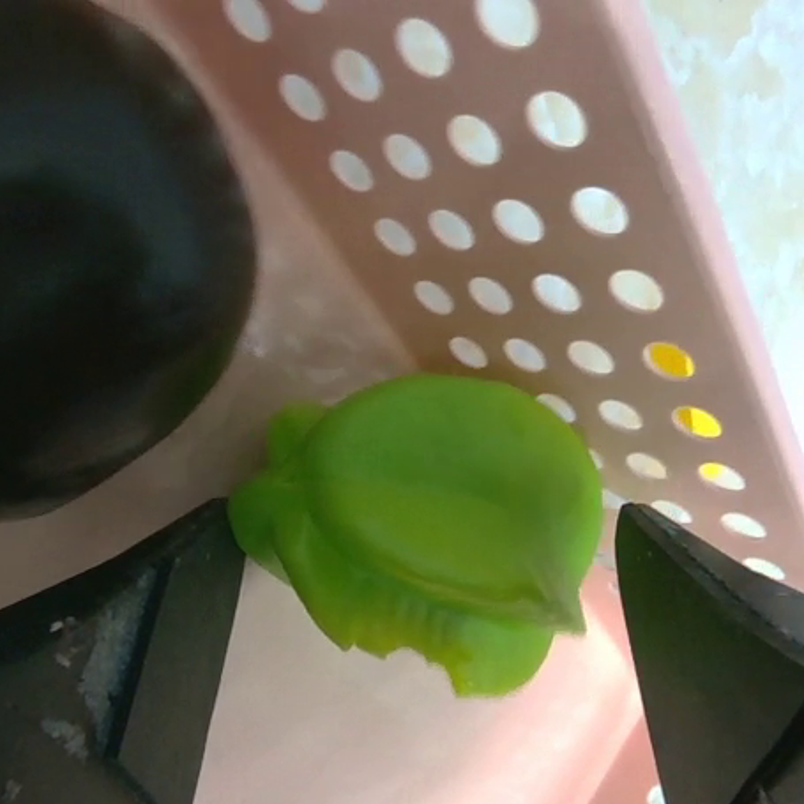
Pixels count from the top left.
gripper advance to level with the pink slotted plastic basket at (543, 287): 0.022 meters.
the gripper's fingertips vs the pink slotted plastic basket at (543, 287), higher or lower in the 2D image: Lower.
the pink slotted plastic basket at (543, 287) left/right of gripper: Right.
